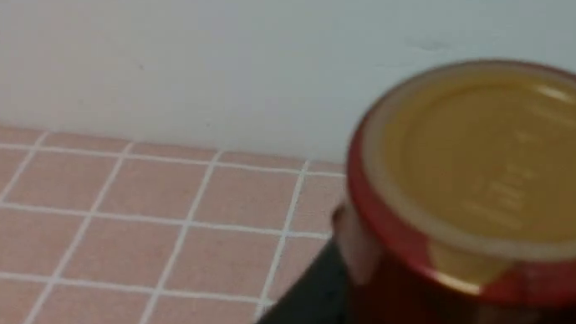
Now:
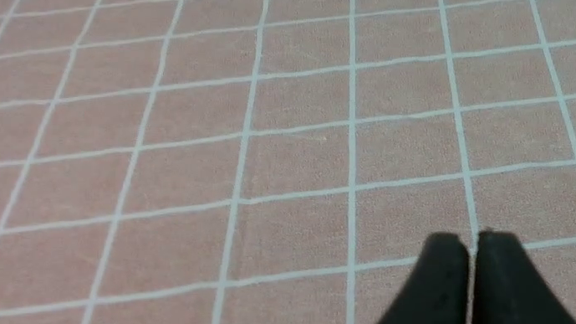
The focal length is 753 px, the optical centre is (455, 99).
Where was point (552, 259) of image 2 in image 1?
out of view
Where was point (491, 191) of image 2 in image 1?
out of view
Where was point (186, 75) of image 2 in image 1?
out of view
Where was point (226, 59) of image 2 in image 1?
out of view
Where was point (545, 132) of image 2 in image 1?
out of view
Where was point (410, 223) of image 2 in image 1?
out of view
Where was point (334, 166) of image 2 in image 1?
out of view
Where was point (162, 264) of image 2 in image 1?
out of view
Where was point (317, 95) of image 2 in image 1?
out of view
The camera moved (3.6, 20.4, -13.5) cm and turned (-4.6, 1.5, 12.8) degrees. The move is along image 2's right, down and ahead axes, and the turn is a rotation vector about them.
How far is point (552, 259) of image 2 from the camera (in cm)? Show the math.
Same point in image 1: out of view, so can't triangulate
Depth ≈ 29.0 cm
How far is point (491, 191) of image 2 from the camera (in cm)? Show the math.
Same point in image 1: out of view, so can't triangulate
Depth ≈ 31.7 cm
